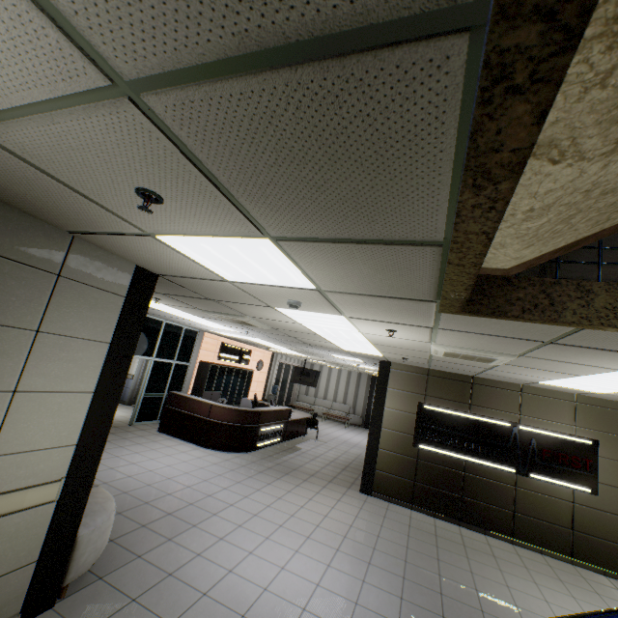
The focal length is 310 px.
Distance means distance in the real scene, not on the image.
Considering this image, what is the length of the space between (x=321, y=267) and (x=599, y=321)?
181 cm

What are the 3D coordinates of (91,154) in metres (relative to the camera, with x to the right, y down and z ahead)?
(-0.97, -0.68, 1.37)

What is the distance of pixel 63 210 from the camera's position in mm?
2115

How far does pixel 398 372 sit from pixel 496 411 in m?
2.32

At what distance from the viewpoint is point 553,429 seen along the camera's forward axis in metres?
6.69

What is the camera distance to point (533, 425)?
22.4 feet

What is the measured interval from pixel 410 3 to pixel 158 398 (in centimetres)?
1140

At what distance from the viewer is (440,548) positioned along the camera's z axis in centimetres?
556

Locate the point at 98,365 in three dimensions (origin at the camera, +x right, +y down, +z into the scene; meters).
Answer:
(-2.06, 0.55, 3.02)

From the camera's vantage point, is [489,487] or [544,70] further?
[489,487]

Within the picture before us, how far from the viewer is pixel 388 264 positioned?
1887mm

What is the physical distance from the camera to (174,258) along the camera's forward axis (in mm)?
2725

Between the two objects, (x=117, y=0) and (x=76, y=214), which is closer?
(x=117, y=0)

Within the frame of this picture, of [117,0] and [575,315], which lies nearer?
[117,0]

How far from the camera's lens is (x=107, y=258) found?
9.81 ft

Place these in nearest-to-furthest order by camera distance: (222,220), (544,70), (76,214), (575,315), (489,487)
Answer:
(544,70) < (222,220) < (575,315) < (76,214) < (489,487)

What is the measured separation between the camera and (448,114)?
826mm

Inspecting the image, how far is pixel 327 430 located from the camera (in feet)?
51.4

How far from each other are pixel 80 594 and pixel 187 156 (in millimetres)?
4280

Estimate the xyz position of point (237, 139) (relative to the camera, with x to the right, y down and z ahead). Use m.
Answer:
(-0.25, -0.60, 1.09)

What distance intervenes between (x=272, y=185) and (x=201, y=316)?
5.94 m

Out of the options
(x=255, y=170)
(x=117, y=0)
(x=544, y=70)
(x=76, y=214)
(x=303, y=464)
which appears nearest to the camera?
(x=544, y=70)

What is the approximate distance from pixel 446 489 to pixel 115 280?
780 cm
